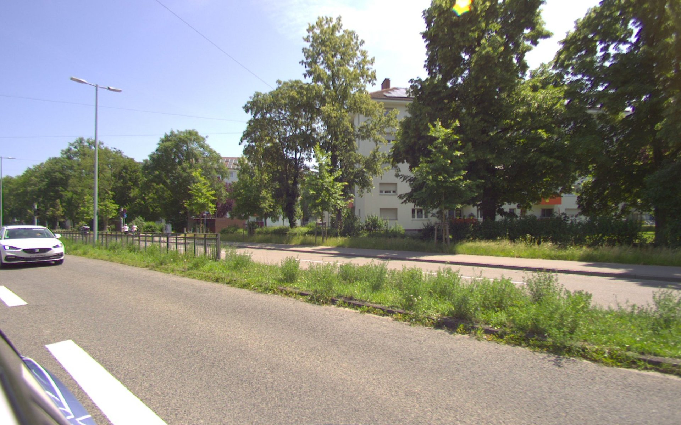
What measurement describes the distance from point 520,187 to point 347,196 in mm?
12030

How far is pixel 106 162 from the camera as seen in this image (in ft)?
202

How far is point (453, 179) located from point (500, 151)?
5597mm

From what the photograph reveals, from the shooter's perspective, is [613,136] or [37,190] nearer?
[613,136]

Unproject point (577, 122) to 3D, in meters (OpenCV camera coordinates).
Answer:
(12.27, -4.39, 17.94)

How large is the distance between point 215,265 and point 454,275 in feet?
22.8

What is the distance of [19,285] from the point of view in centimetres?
857

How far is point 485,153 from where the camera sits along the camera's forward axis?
18.3m

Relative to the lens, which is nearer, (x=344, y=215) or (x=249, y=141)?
(x=344, y=215)

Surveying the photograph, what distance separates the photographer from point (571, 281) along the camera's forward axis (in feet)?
29.1

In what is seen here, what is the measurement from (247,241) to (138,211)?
42754 mm

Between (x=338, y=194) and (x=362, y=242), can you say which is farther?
(x=338, y=194)

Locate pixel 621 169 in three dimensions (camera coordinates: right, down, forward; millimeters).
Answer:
(15738, -2221, 19452)

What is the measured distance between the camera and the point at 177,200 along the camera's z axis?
151ft

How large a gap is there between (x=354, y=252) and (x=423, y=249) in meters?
3.34

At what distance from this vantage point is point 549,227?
1693cm

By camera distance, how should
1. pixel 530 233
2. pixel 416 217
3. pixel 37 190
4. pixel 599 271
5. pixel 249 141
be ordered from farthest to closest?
1. pixel 37 190
2. pixel 416 217
3. pixel 249 141
4. pixel 530 233
5. pixel 599 271

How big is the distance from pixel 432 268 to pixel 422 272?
1.02 meters

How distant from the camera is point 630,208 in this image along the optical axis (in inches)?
959

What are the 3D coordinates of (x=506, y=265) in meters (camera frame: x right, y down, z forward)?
(5.81, 1.77, 11.99)

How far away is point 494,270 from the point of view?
11285mm

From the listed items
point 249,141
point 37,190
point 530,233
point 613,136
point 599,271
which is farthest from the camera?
point 37,190

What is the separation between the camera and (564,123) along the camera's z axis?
1838 centimetres
